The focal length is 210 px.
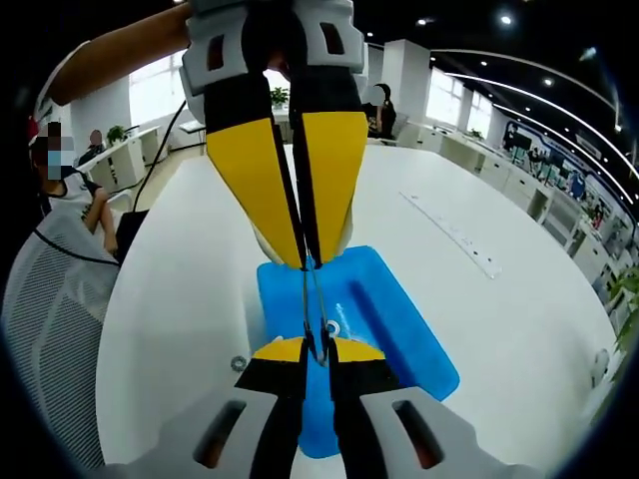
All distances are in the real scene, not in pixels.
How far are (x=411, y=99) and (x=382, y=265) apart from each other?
463.8 cm

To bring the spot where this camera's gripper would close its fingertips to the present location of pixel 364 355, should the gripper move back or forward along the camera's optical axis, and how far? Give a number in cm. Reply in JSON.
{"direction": "back", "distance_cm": 4.3}

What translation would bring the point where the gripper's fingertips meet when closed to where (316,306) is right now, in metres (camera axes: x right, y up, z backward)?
(-0.010, -0.005, -0.091)

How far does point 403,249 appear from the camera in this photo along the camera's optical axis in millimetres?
303

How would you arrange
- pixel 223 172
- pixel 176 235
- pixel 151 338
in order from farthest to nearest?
pixel 176 235 > pixel 151 338 > pixel 223 172

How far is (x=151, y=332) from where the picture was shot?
16.1 cm

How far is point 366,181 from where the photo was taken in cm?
49.7

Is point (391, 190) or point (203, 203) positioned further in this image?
point (391, 190)

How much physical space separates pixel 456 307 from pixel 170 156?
4.790 metres

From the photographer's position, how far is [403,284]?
25.1 cm

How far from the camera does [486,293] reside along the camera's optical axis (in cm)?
23.8

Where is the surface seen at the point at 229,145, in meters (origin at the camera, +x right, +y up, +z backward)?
(-0.027, 0.029, -0.053)

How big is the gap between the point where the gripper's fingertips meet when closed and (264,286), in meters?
0.082

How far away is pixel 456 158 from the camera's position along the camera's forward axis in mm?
2321

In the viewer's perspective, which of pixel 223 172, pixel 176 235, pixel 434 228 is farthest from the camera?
pixel 434 228

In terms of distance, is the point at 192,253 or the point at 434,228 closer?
the point at 192,253

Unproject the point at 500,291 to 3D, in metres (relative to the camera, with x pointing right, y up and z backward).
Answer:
(0.284, -0.076, -0.240)

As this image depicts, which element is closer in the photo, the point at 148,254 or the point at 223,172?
the point at 223,172

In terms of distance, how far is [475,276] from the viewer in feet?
0.869

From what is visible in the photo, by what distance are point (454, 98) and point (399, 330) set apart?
19.414 ft

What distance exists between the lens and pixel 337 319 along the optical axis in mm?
206

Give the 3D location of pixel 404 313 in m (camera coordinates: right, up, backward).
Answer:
(0.073, -0.062, -0.169)

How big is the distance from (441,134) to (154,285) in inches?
126.07

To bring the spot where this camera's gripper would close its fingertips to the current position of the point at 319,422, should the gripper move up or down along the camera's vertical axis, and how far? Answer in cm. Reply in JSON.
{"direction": "down", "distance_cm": 8.2}

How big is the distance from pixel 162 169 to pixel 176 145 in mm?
1067

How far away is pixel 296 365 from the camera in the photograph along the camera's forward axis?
77mm

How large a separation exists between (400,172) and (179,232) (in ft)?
1.942
